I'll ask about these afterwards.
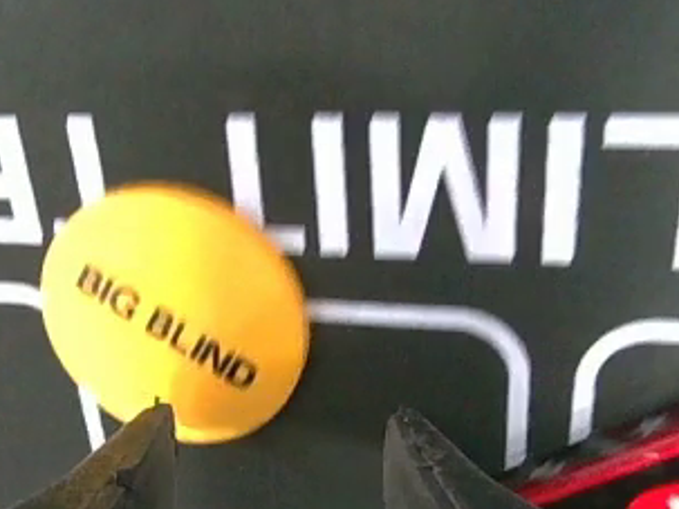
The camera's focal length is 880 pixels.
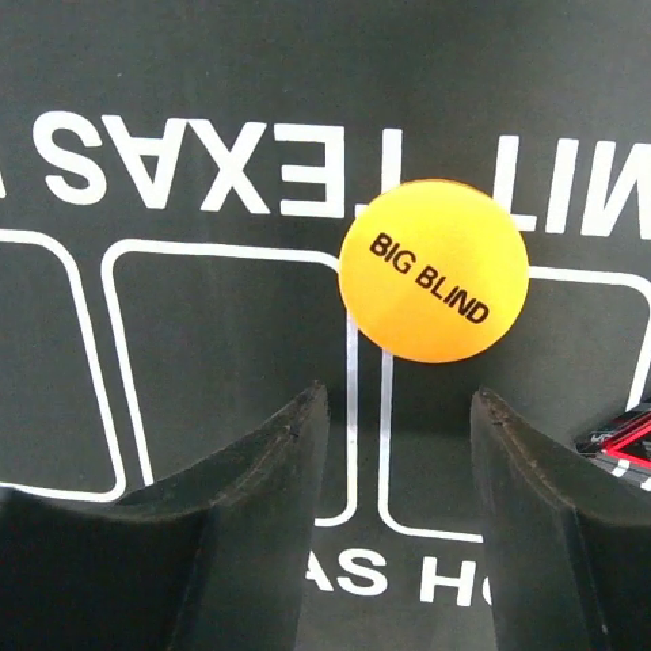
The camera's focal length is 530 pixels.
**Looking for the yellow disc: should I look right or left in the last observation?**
Right.

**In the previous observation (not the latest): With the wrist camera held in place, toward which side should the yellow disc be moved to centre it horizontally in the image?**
Right.

